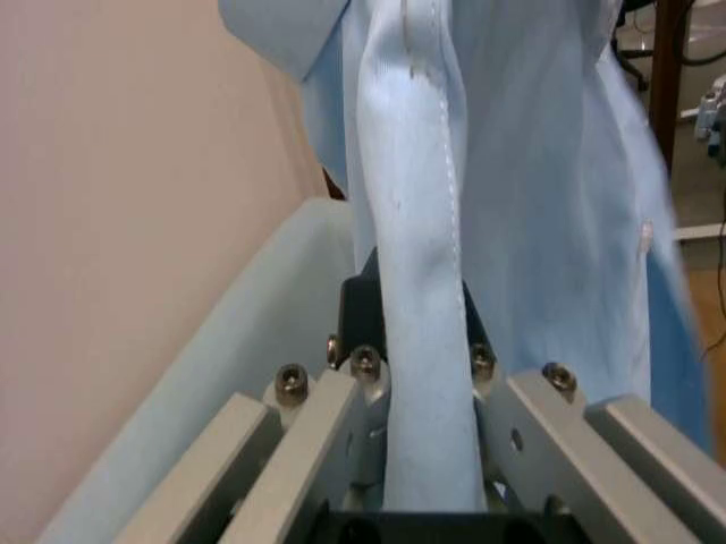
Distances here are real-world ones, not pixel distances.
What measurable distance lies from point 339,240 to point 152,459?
474mm

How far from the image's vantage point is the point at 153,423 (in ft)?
1.505

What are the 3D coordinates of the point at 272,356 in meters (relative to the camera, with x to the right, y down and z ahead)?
(-0.144, 0.106, 0.610)

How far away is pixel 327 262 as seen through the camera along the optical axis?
0.771 metres

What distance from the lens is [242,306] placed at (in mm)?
590

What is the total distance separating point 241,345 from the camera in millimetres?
558

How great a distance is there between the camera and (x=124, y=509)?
0.395 metres

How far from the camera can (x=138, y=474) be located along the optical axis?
414 mm

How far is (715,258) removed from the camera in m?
1.315

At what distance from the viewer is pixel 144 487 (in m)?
0.411

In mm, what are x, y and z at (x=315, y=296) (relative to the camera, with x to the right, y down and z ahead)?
(-86, 37, 726)

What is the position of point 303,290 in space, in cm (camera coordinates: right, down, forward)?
(-10.6, 2.8, 69.8)

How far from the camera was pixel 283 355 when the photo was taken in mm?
630
